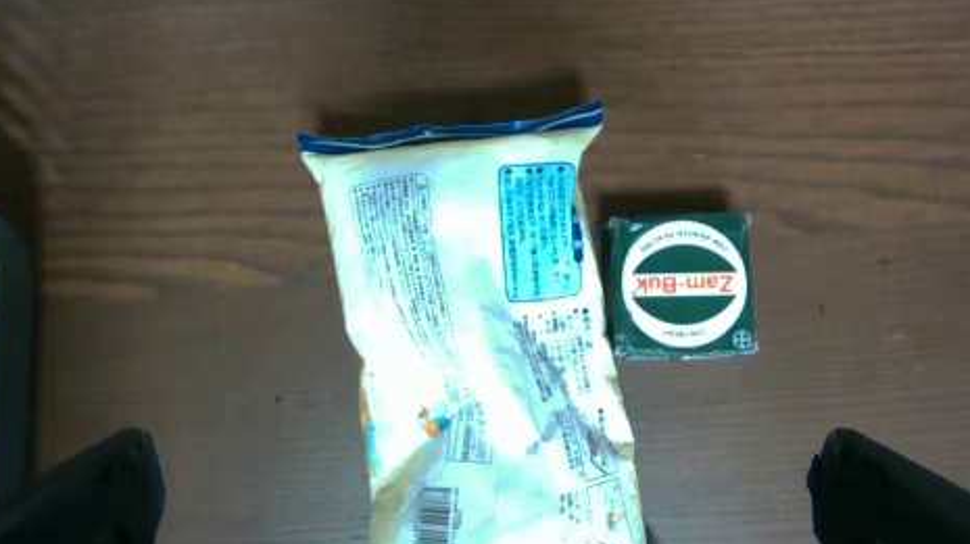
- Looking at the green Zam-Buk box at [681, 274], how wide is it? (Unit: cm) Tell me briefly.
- The physical width of the green Zam-Buk box at [681, 274] comes out to 6.3 centimetres.
